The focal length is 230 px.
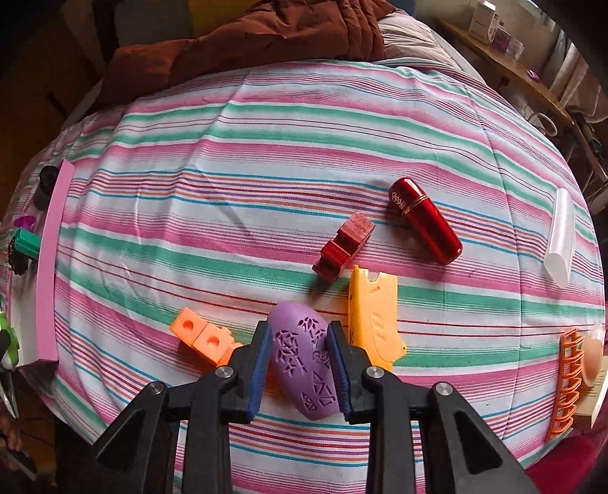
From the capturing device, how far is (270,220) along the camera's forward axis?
6.78 inches

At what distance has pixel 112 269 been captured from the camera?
0.165 meters

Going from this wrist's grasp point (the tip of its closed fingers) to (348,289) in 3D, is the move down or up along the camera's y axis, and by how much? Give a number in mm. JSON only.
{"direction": "up", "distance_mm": 20}

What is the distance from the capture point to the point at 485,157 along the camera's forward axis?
183 millimetres

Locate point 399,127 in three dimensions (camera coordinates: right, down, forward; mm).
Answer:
(104, -143, 195)

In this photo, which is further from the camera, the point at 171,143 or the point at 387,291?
the point at 171,143

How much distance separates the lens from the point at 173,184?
0.186 metres

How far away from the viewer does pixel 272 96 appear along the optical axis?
0.705 ft

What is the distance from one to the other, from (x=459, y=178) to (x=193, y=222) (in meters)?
0.249

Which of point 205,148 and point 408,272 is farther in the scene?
point 205,148

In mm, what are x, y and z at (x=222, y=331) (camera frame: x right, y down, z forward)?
(-46, 40, 133)

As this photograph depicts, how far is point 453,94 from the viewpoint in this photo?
0.210 meters

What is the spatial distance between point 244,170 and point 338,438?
0.222 meters

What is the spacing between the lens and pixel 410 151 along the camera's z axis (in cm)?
18.6

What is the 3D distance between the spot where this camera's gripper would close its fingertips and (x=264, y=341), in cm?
3.5

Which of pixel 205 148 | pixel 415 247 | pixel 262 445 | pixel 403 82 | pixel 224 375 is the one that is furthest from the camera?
pixel 403 82

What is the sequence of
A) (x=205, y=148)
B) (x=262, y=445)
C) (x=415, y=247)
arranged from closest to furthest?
(x=262, y=445), (x=415, y=247), (x=205, y=148)

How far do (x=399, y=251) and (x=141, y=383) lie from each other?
0.226 metres

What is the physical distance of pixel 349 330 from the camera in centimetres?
13.2

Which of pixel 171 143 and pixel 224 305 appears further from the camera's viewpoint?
pixel 171 143

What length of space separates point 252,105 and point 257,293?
0.674ft

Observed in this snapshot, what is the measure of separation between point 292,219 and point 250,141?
3.77 inches

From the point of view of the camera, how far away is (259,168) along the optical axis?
187 mm

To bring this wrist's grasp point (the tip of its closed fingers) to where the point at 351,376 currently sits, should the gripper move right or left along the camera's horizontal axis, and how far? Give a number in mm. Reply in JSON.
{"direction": "right", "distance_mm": 18}

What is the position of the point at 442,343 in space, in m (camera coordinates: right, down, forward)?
(0.104, 0.057, 0.139)

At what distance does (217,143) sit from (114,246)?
143 mm

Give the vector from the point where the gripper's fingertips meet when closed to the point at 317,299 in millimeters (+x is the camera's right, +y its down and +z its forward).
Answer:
(11, -14, 24)
